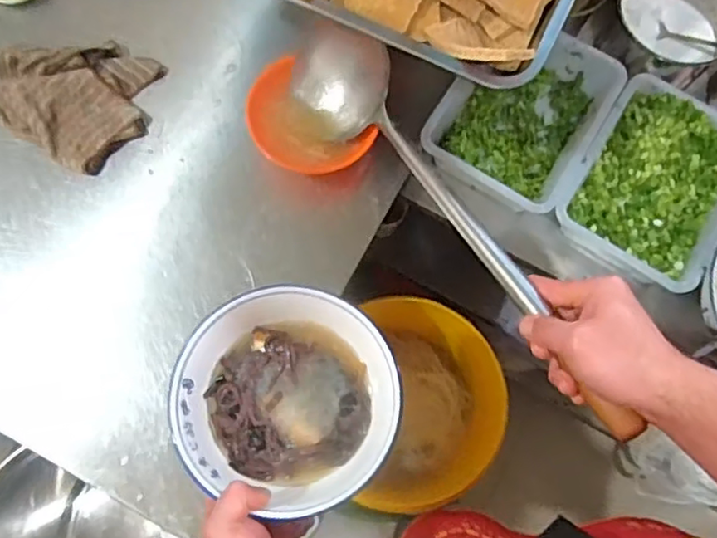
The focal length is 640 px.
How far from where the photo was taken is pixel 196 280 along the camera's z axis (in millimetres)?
709

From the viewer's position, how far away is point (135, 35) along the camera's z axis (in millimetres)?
792

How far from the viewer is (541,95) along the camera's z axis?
2.725 feet

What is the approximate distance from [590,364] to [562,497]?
1105mm

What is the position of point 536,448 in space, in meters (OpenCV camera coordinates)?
(0.400, 0.403, 1.434)

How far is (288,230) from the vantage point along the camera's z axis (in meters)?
0.727

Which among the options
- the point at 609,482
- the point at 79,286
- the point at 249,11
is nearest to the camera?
the point at 79,286

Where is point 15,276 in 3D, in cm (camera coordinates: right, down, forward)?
(-37.8, 0.9, 70.4)

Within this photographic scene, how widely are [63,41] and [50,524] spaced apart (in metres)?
0.984

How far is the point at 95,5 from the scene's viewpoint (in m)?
0.804

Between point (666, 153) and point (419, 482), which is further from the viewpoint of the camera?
point (419, 482)

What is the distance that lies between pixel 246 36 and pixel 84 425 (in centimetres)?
49.0

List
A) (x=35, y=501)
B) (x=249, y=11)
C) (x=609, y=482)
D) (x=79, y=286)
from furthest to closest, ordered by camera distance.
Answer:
(x=609, y=482) → (x=35, y=501) → (x=249, y=11) → (x=79, y=286)

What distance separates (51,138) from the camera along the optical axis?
28.35 inches

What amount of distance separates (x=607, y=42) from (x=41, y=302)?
76.1 centimetres

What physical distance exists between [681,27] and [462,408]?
582 millimetres

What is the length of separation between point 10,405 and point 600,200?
690 millimetres

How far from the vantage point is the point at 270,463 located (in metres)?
0.583

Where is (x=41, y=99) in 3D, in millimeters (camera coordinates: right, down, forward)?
(-354, -190, 714)

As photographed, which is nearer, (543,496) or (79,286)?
(79,286)

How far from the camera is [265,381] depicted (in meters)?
0.593

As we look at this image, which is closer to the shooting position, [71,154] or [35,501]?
[71,154]

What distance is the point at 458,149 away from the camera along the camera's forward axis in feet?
2.571
